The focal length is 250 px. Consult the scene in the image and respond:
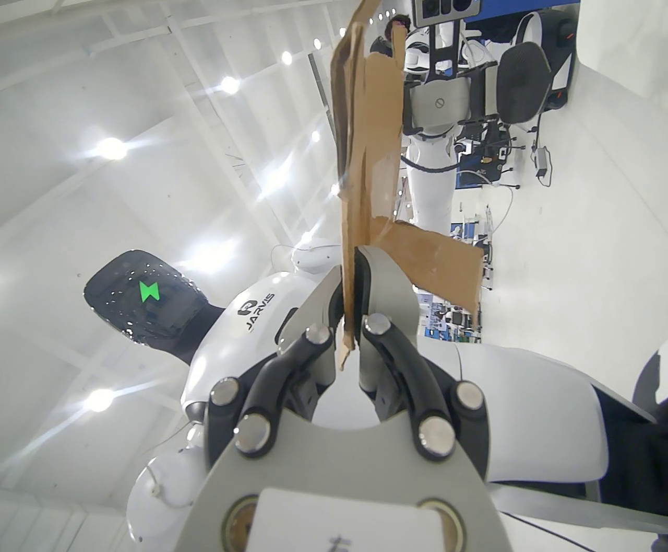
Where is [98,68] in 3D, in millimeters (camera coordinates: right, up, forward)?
(-3003, 2345, 2649)

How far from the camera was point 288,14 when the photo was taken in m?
4.815

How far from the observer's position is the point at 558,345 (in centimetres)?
182.1

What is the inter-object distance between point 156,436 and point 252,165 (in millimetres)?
4739

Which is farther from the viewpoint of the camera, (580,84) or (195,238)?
(195,238)

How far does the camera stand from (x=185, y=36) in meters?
3.403

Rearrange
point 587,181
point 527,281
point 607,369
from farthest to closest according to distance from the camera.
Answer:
point 527,281, point 587,181, point 607,369

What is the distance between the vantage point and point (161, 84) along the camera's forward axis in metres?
3.262

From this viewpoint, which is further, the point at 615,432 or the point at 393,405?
the point at 615,432

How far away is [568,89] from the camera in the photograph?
1735 mm

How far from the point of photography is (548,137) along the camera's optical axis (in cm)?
220.3

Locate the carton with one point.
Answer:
[365,130]

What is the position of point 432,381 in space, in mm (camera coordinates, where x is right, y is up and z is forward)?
(25, -33, 69)

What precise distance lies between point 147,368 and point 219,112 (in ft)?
13.650

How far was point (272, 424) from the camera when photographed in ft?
0.198

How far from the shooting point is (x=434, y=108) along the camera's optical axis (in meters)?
0.245

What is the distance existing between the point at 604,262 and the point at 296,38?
652.7 cm

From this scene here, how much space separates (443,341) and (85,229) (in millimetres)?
4230
